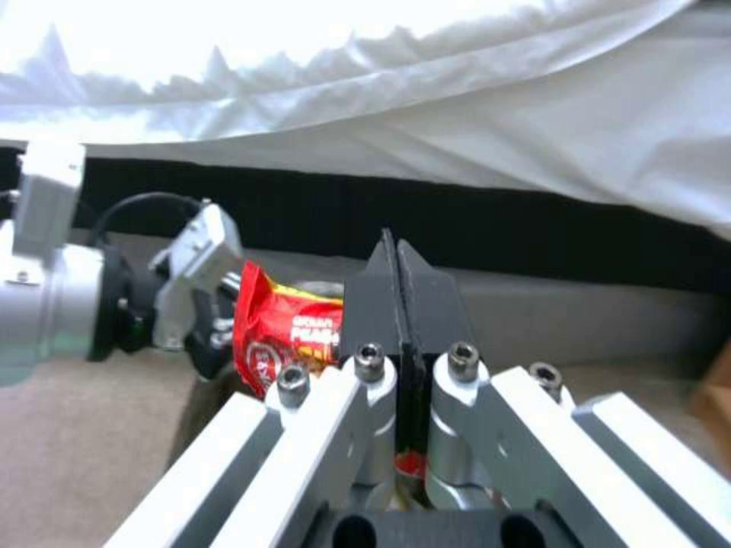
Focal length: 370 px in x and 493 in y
Out of the spot at pixel (656,164) and the spot at pixel (306,217), which is closer in?
Answer: spot at pixel (656,164)
For my depth test, please say which of the spot at pixel (286,52) and the spot at pixel (710,339) is the farther object.
Answer: spot at pixel (710,339)
does the spot at pixel (610,269) sit closer to the lens than the spot at pixel (596,144) does
Answer: no
How far apart, point to point, are the spot at pixel (306,217) and the spot at pixel (286,52)? [millimeters] Number only.
Answer: 246
Measure the straight-line distance from the spot at pixel (710,339) to the spot at pixel (202,21). [millimeters] Number only.
Answer: 925
What is the distance between the camera and the spot at pixel (202,21)? [millimeters] Number only.
Answer: 431
